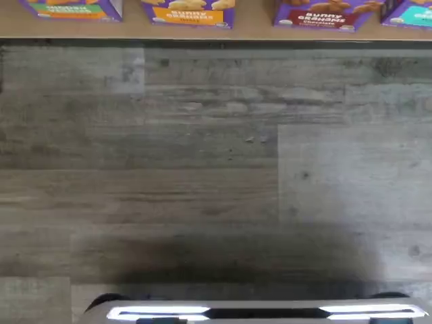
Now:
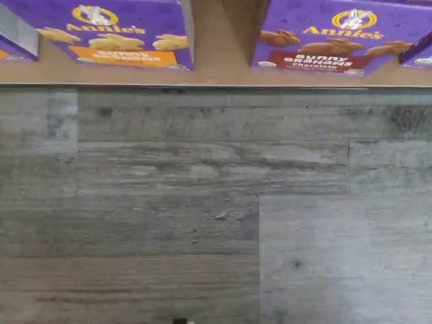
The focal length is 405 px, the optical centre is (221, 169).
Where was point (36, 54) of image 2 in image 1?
[121, 16]
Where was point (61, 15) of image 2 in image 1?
out of view
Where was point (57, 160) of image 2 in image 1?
[130, 98]
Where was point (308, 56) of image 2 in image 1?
[314, 14]
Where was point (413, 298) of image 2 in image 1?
[391, 200]
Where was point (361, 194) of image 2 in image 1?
[353, 123]
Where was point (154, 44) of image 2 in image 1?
[212, 4]
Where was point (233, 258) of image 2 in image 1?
[259, 170]
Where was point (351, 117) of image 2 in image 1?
[346, 65]
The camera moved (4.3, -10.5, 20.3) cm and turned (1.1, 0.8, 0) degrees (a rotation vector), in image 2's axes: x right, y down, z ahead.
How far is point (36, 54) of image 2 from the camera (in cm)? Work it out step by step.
In image 1: (121, 16)
Lens distortion: small
Without the rotation = (121, 16) rotated by (-1.1, -0.8, 0) degrees = (116, 24)
Disparity in x = 116 - 36 = 80 px
Pixels from centre = 116 - 221 = -105 px
Depth = (focal length × move right - pixels from centre × move ahead) / disparity = (405 × 4.3 - (-105) × 20.3) / 80 = (1741.5 - (-2131.5)) / 80 = 3873 / 80 = 48.4 cm
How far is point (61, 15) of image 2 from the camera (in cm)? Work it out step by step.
In image 1: out of view, so can't triangulate
Depth by eye ≈ 32.5 cm
